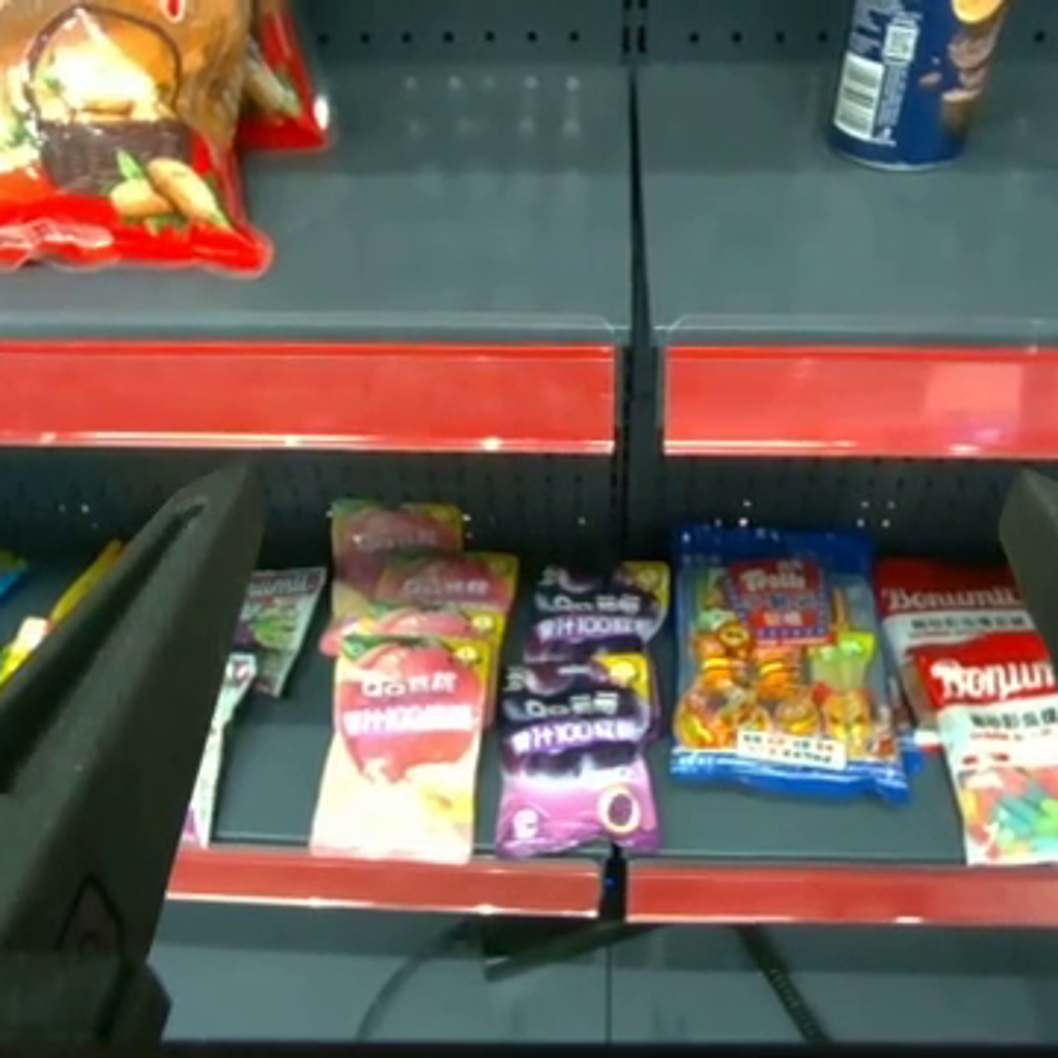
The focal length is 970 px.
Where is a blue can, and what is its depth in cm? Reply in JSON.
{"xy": [906, 74], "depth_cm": 42.7}
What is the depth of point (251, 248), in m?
0.392
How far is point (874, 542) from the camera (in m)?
0.816
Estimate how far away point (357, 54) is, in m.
0.561
